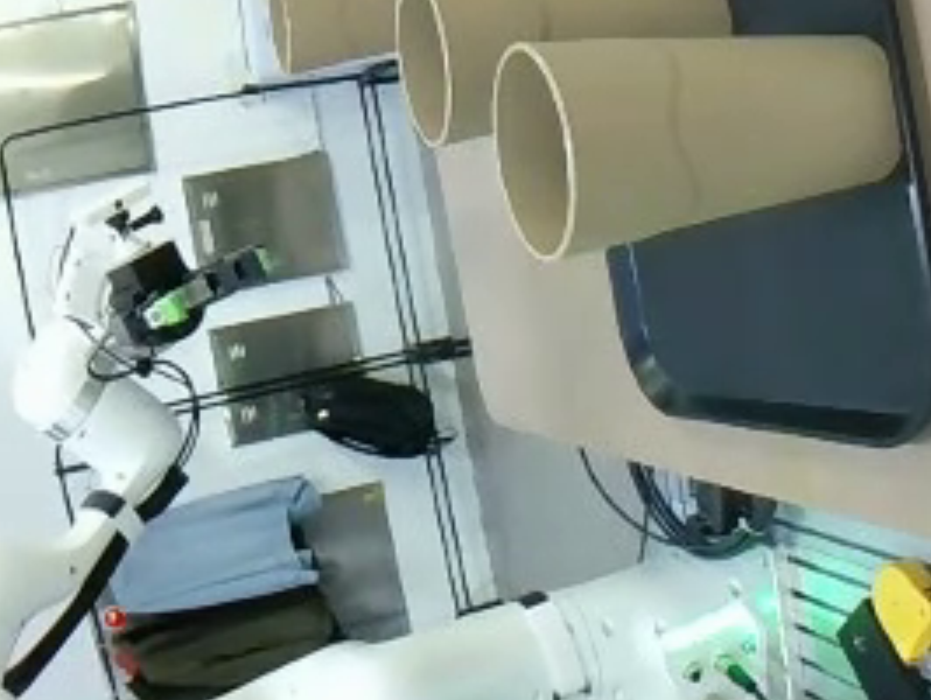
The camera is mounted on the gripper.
Find the true width of the cup at <628, 145>.
I'd estimate 7.2 centimeters.

What is the real-world size of the cup at <628, 145> at its longest?
My estimate is 16.9 centimeters.

i need the depth for the black tray
It's about 64.7 centimeters away.

Can you estimate how far the black tray at <792, 320> is from the cup at <628, 145>?
21.4 centimeters or so.

Report the depth value at the cup at <628, 145>.
It's about 45.7 centimeters away.

